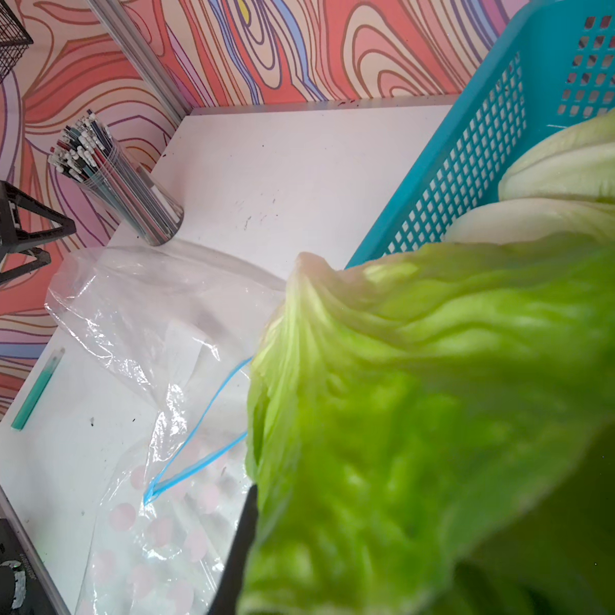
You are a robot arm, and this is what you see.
What does the pencil cup at (x=122, y=184) measure across (m)?
0.074 m
Measure the straight-line distance from the pencil cup at (x=122, y=184) to the teal basket at (x=577, y=56). Report lengths in m.
0.526 m
